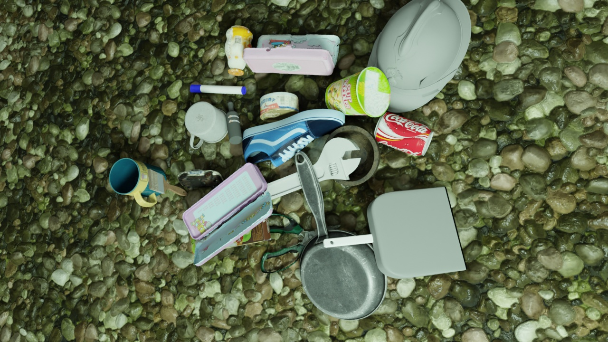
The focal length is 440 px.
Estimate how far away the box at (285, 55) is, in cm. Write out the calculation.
Opposite edges: (243, 55), (338, 55)
Physical span across the view ≈ 21.1 cm
Span in the image = 338 - 243 = 95 px
Distance from the camera = focal length × physical span / span in the image = 440 × 21.1 / 95 = 97.7 cm
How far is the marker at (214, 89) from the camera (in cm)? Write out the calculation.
Opposite edges: (189, 88), (246, 90)
Physical span across the view ≈ 13.6 cm
Span in the image = √((246 - 189)² + (90 - 88)²) = 57 px
Distance from the camera = focal length × physical span / span in the image = 440 × 13.6 / 57 = 105.0 cm
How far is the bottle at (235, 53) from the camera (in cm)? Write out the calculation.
Opposite edges: (241, 25), (232, 75)
Physical span across the view ≈ 11.7 cm
Span in the image = √((241 - 232)² + (75 - 25)²) = 51 px
Distance from the camera = focal length × physical span / span in the image = 440 × 11.7 / 51 = 100.9 cm
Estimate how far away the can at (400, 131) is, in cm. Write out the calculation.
Opposite edges: (376, 124), (429, 144)
Physical span across the view ≈ 11.4 cm
Span in the image = √((429 - 376)² + (144 - 124)²) = 57 px
Distance from the camera = focal length × physical span / span in the image = 440 × 11.4 / 57 = 88.0 cm
